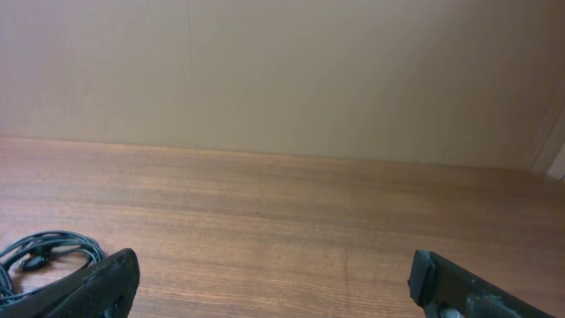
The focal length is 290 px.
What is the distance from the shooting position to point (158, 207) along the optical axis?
0.439m

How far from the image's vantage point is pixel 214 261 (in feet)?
1.130

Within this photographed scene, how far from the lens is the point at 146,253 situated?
0.350 metres

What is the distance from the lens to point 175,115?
2.030 ft

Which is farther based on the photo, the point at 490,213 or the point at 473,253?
the point at 490,213

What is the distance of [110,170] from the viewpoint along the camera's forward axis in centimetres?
53.9

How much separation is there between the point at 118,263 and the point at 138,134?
629 millimetres

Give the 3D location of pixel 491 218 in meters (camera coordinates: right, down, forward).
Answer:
(0.335, 0.096, 0.449)

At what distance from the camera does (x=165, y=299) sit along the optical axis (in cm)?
29.4

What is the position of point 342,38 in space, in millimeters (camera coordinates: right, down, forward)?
(118, -223, 532)

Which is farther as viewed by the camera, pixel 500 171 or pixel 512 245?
pixel 500 171

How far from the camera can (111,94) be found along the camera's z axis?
608mm

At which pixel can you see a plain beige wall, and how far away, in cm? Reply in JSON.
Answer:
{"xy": [282, 71], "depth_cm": 56.5}

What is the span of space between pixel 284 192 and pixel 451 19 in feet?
1.404

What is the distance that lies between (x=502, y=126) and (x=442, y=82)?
6.53 inches

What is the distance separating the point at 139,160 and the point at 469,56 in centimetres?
67.4

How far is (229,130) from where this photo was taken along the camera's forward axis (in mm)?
626
